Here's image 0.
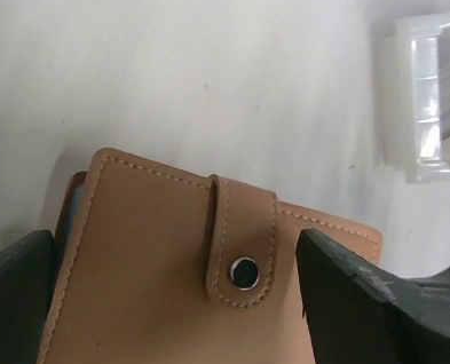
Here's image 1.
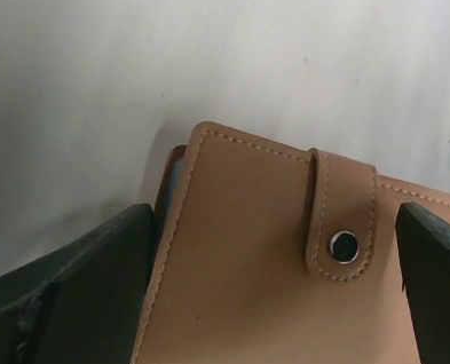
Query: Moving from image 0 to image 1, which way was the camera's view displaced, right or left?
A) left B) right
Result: A) left
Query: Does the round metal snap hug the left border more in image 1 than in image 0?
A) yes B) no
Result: B) no
